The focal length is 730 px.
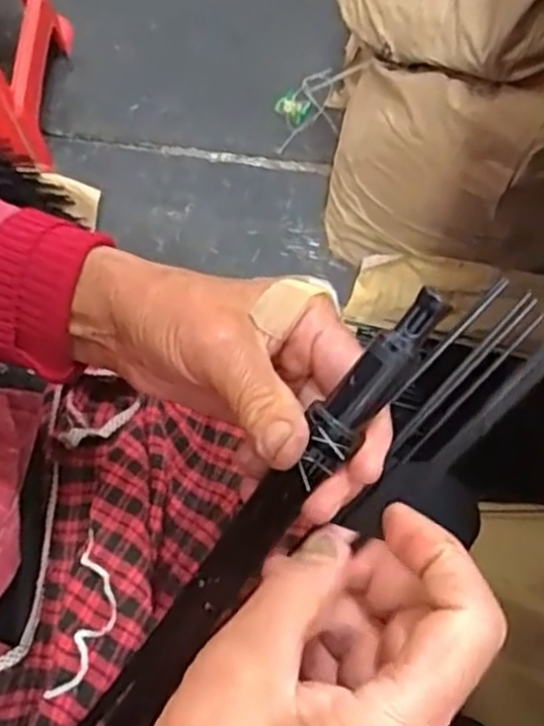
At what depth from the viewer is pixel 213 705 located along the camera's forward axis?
20.1 cm

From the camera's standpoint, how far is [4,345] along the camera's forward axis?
1.112 feet

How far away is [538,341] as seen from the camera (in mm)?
1123

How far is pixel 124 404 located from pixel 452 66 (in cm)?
64.4

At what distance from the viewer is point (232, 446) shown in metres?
0.48

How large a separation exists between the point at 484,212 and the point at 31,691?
85.8 centimetres

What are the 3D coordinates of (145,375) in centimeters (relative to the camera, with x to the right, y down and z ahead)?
(-5.3, 0.5, 31.8)

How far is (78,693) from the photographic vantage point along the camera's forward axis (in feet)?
1.19

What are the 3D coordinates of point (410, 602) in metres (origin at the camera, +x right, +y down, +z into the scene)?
(0.047, 0.080, 0.245)

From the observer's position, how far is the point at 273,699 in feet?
0.66

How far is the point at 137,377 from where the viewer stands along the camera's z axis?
32.1 cm

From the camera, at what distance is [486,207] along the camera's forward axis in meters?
1.02

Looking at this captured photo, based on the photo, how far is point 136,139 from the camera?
137.3 centimetres

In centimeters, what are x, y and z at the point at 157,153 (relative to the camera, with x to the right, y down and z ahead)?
(-20.7, -38.7, 135.6)
